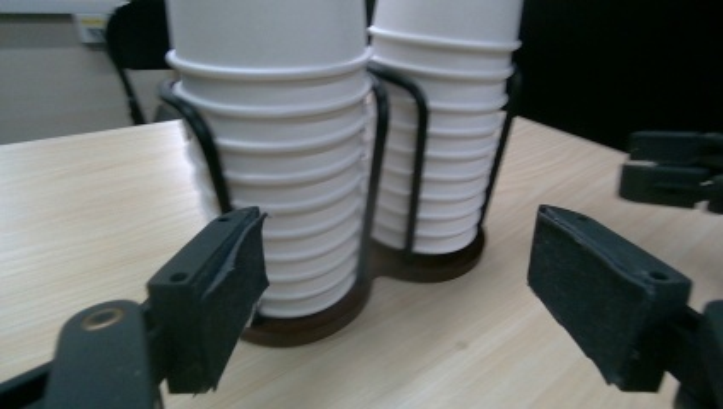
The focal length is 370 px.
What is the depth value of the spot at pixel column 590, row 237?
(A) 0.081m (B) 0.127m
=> A
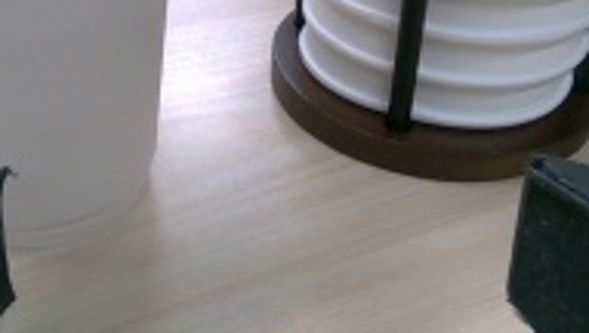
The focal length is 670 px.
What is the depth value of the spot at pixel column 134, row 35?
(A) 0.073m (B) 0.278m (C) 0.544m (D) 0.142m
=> D
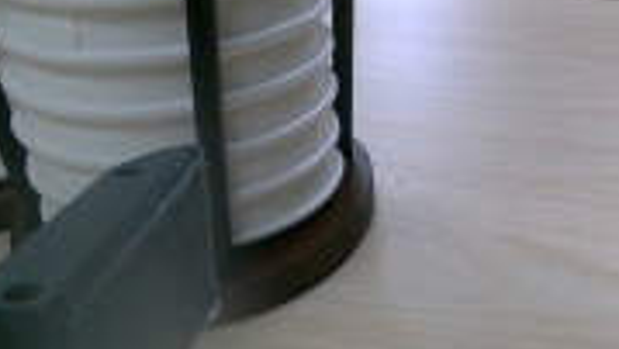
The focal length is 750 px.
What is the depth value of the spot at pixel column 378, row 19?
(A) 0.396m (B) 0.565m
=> A
